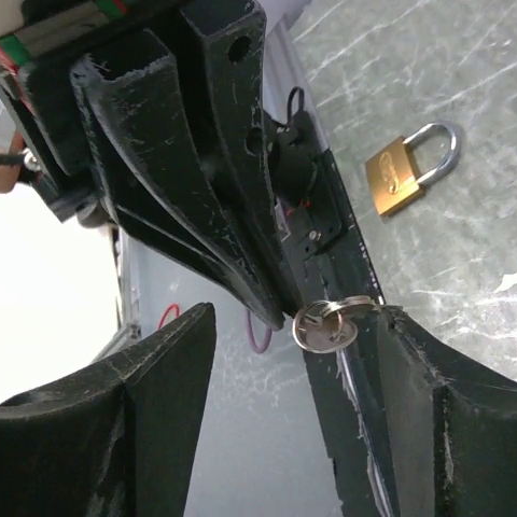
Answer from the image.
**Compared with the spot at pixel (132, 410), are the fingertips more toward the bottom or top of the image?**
Top

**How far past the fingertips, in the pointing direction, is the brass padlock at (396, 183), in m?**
0.263 meters

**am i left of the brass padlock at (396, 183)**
Yes

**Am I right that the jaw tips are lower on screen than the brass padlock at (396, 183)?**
Yes

